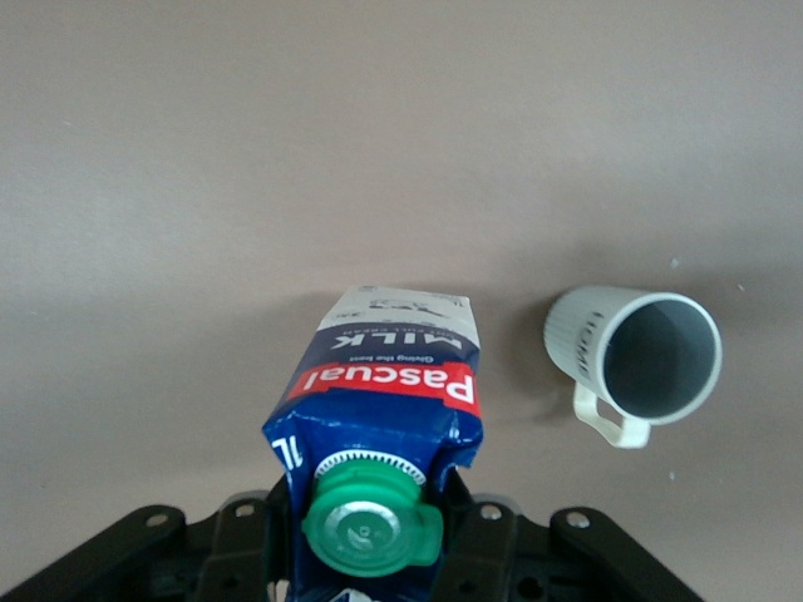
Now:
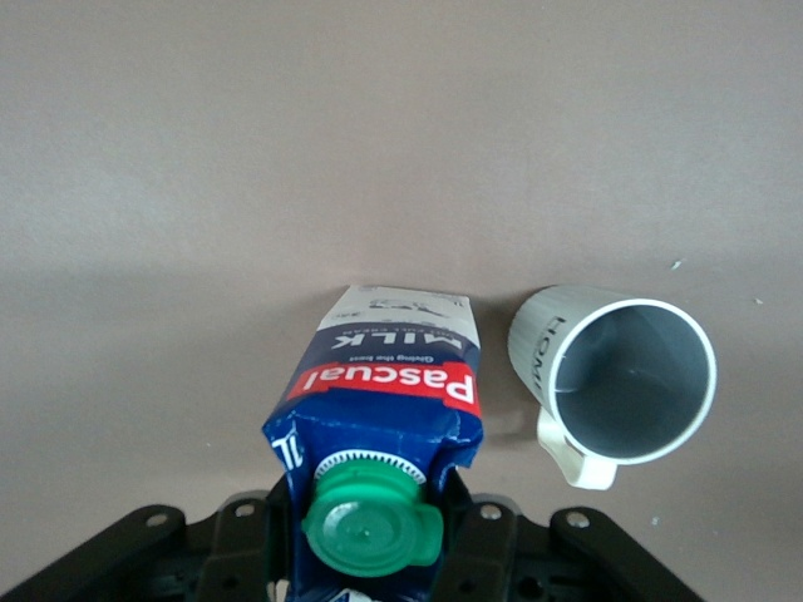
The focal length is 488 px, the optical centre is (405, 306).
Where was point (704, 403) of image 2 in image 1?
[712, 372]
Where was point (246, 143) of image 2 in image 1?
[321, 184]
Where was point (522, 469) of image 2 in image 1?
[561, 441]
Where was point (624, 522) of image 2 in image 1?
[647, 479]
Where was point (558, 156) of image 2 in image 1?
[577, 180]
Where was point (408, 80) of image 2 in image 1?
[453, 126]
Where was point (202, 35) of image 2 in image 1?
[281, 97]
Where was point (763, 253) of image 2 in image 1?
[744, 249]
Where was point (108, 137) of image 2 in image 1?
[203, 185]
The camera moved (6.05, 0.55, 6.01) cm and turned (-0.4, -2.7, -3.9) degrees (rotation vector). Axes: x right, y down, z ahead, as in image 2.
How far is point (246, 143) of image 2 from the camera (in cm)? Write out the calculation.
Same point in image 1: (321, 184)
Lens distortion: small
Without the rotation = (321, 184) rotated by (0.4, 2.7, 3.9) degrees = (353, 177)
Shift in x = 353 - 246 = 107 px
Pixels from centre = 353 - 405 = -52 px
Depth = (focal length × move right - pixels from centre × move ahead) / shift = (488 × 6.05 - (-52) × 6.01) / 107 = (2952.4 - (-312.52)) / 107 = 3264.92 / 107 = 30.5 cm
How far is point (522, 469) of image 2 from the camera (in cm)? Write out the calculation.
Same point in image 1: (561, 441)
Lens distortion: small
Without the rotation = (561, 441) rotated by (0.4, 2.7, 3.9) degrees = (577, 451)
Shift in x = 577 - 522 = 55 px
Pixels from centre = 577 - 405 = 172 px
Depth = (focal length × move right - pixels from centre × move ahead) / shift = (488 × 6.05 - 172 × 6.01) / 55 = (2952.4 - 1033.72) / 55 = 1918.68 / 55 = 34.9 cm
